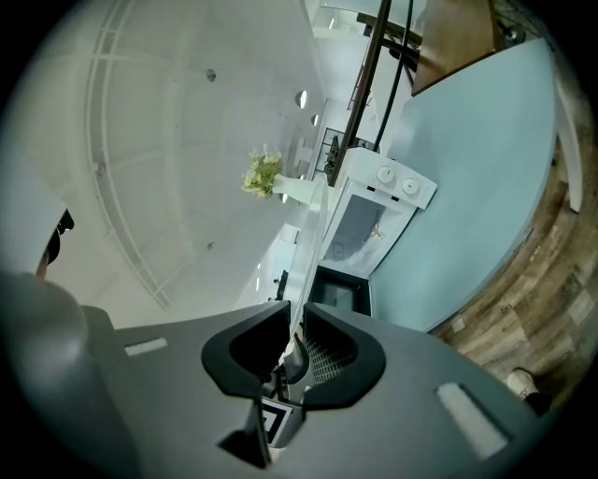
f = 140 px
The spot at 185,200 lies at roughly 2.36m from the camera.
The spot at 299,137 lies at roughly 5.35m from the camera.
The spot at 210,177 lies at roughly 2.77m from the camera.
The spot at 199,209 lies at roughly 2.78m from the camera.
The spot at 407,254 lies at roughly 0.36m from the camera.
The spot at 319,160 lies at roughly 6.38m from the camera.
